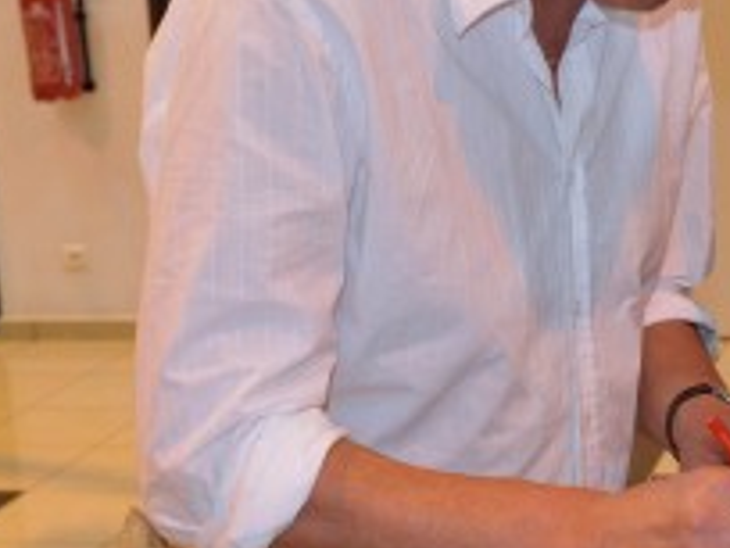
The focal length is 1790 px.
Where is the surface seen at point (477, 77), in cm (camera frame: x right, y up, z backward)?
(9, 15, -140)

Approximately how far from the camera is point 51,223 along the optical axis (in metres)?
7.00

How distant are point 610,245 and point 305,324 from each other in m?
0.38

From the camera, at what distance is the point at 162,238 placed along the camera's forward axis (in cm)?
126

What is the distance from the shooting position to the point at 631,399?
1.59 m

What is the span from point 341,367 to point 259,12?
284 millimetres

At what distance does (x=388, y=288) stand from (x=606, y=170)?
288mm

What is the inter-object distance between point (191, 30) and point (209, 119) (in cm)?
9

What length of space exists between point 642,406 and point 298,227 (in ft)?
1.72

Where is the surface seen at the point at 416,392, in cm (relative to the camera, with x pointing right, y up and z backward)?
(4, -9, -140)

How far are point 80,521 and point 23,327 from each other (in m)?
2.23

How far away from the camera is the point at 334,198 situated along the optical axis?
127 centimetres

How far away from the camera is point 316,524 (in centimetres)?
125

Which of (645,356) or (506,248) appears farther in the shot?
(645,356)

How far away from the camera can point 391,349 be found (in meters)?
1.38

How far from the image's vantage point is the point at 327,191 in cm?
127

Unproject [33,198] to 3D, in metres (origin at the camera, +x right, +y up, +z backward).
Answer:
(-1.24, 0.29, -7.00)

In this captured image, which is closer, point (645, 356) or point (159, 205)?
point (159, 205)

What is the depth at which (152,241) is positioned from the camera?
129 centimetres

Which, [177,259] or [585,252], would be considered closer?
[177,259]

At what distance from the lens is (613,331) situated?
1538mm
